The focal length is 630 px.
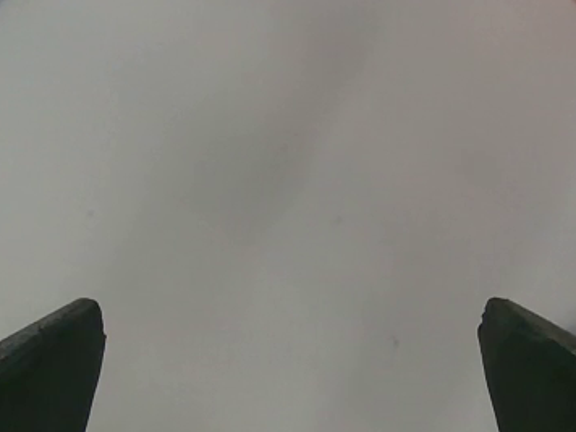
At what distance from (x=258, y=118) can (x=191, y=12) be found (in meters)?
0.062

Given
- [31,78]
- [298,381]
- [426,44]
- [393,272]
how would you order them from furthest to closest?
1. [426,44]
2. [393,272]
3. [298,381]
4. [31,78]

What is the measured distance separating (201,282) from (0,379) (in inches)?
8.02

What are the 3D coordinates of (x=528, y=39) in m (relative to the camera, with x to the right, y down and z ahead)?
(0.150, -0.110, 0.395)

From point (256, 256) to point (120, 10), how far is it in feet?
0.440

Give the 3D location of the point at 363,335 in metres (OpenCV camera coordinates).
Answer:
(0.039, 0.062, 0.327)

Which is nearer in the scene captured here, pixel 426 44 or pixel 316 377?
pixel 316 377

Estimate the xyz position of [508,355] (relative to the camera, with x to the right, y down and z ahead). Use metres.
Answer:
(0.045, 0.029, 0.128)

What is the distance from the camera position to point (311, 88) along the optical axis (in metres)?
0.336

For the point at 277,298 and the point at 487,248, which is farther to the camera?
the point at 487,248

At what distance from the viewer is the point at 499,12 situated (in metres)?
0.389

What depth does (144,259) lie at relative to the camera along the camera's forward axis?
0.960 ft

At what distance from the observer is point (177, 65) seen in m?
0.311

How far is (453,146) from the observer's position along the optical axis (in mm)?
363

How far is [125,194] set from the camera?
0.963 feet

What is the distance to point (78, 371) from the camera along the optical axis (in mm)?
131

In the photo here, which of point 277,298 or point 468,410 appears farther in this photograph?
point 468,410

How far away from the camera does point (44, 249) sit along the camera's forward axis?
0.912 feet

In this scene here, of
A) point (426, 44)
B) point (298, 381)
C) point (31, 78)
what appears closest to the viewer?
point (31, 78)

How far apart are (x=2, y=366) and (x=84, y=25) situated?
0.762ft

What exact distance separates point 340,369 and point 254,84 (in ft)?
0.497

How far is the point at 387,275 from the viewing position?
0.337 m

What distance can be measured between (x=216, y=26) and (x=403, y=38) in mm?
110
